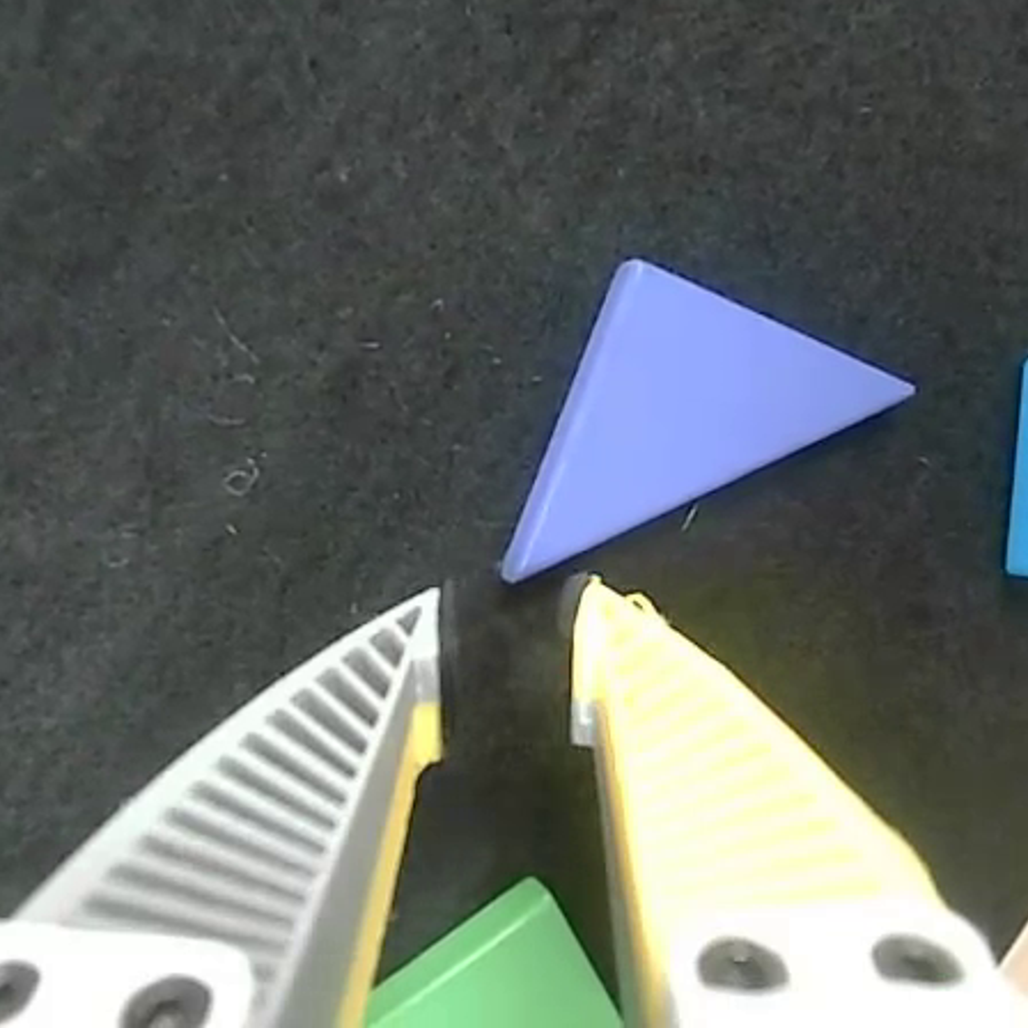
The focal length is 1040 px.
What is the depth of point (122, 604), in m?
0.141
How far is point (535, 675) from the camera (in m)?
0.151
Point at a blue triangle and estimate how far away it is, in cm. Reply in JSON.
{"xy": [698, 391], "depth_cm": 14.8}
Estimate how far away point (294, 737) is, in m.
0.102
